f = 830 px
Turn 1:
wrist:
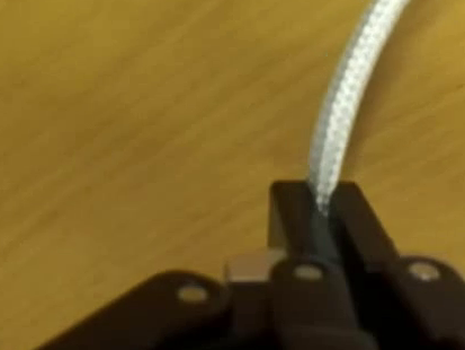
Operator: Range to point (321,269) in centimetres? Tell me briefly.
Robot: The scene depth at point (321,269) is 13.3cm.
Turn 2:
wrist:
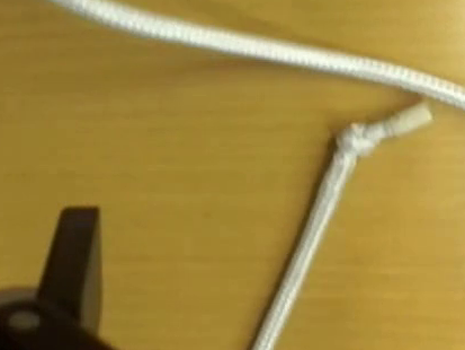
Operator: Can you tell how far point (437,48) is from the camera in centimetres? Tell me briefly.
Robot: The distance from the camera to point (437,48) is 26.0cm.
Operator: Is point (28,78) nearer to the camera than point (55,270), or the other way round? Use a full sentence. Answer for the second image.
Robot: In the comparison between point (55,270) and point (28,78), the closer to the camera is point (55,270).
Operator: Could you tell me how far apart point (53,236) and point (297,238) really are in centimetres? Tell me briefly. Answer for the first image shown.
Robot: The distance from point (53,236) to point (297,238) is 11.9cm.
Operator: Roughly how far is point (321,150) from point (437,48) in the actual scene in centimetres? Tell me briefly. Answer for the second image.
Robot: distance from point (321,150) to point (437,48) is roughly 4.8cm
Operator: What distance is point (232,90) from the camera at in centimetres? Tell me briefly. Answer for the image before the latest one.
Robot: Along the camera's viewing axis, point (232,90) is 21.5cm out.
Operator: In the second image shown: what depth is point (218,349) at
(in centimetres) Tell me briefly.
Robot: The depth of point (218,349) is 29.7cm.
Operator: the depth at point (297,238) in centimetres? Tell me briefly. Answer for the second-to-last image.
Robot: The distance between the lens and point (297,238) is 14.4cm.
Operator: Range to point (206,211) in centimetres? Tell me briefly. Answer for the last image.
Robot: Point (206,211) appears at a camera distance of 28.5cm.
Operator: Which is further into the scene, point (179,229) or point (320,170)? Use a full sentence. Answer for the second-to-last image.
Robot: Looking at point (179,229) and point (320,170), the one further back is point (179,229).
